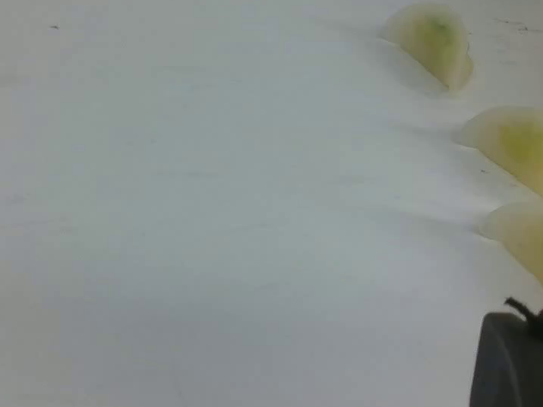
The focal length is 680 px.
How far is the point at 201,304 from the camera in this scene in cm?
23.7

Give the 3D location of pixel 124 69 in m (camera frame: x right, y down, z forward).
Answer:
(-0.069, -0.063, 0.320)

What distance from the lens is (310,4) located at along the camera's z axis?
387 millimetres

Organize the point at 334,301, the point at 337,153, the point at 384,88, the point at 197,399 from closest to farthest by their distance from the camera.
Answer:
the point at 197,399
the point at 334,301
the point at 337,153
the point at 384,88

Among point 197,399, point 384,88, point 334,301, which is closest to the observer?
point 197,399

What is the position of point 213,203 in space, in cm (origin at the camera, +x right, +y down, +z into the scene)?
(-2.3, 0.0, 27.1)

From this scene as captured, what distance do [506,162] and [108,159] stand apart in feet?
0.57

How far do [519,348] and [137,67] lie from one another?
0.26 meters

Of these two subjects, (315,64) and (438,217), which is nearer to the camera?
(438,217)

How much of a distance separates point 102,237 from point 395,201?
120mm

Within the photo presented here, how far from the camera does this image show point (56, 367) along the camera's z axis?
21.3 centimetres

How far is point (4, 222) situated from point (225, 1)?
0.617ft

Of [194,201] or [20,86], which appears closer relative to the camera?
[194,201]

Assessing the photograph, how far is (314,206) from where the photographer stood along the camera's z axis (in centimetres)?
27.8

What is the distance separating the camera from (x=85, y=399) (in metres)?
0.21

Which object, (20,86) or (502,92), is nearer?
(20,86)

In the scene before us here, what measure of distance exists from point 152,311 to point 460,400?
0.11 metres

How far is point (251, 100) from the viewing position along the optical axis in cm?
31.9

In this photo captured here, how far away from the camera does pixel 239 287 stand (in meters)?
0.24

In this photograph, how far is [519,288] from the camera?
26.6cm

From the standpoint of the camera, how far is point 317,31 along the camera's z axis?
0.37 m

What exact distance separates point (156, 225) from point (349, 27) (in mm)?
181

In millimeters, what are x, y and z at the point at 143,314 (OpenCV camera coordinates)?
(-43, 37, 231)
